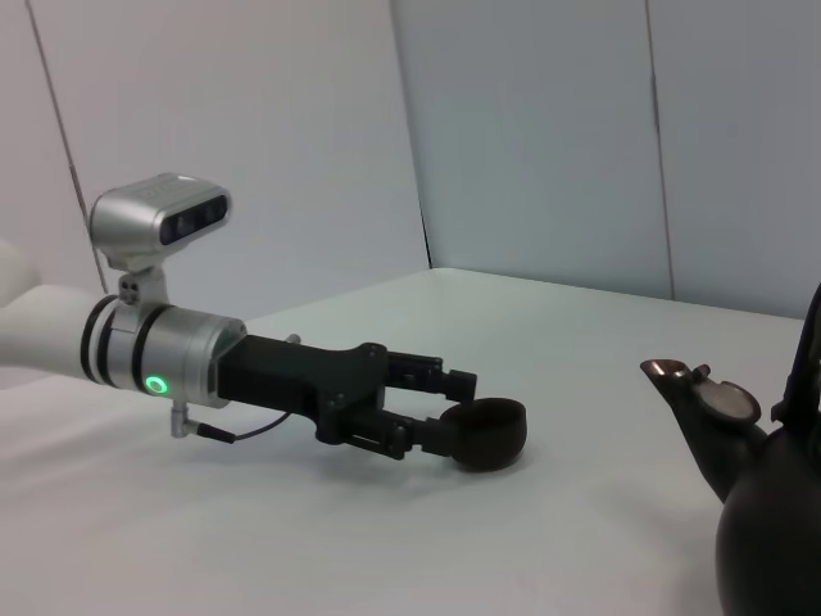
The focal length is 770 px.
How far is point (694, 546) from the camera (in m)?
0.347
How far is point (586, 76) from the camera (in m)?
0.733
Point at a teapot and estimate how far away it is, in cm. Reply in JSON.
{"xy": [765, 475], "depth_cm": 24.9}
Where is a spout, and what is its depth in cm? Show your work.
Position in the image: (716, 413)
Endpoints: (682, 432), (748, 394)
Size in pixels = √((748 − 682)² + (432 − 394)²) = 76 px
True size ≈ 2.7 cm
Depth = focal length × true size ÷ size in pixels = 770 × 2.7 ÷ 76 = 27.4 cm
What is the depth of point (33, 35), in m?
0.748
